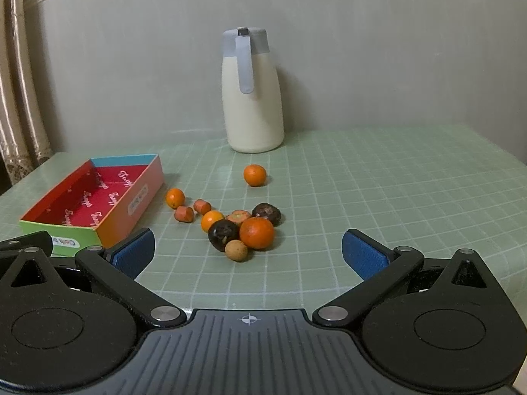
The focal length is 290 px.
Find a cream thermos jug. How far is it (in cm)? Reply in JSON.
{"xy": [250, 85], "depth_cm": 51.7}
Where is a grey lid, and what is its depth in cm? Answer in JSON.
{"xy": [259, 43], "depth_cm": 54.6}
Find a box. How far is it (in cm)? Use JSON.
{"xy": [100, 202], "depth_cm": 47.9}
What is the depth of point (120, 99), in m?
0.763
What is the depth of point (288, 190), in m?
0.469
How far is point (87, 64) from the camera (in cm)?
73.1
